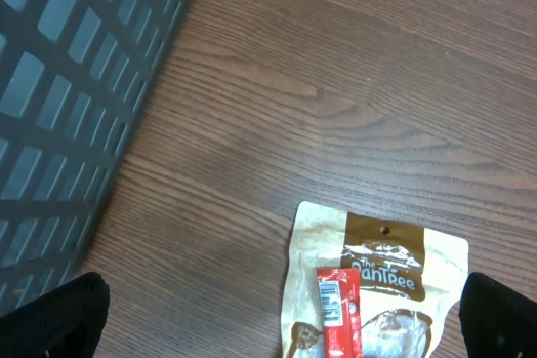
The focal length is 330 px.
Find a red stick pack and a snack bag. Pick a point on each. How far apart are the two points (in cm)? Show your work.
Red stick pack: pixel (337, 279), depth: about 26.1 cm
Snack bag: pixel (408, 259), depth: about 27.7 cm
Difference across the image: about 6.3 cm
Depth difference = 27.7 - 26.1 = 1.6 cm
Distance = sqrt(difference across the image^2 + depth difference^2) = sqrt(6.3^2 + 1.6^2) = 6.5 cm
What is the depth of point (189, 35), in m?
0.31
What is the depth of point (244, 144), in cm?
30.2
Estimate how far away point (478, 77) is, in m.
0.32
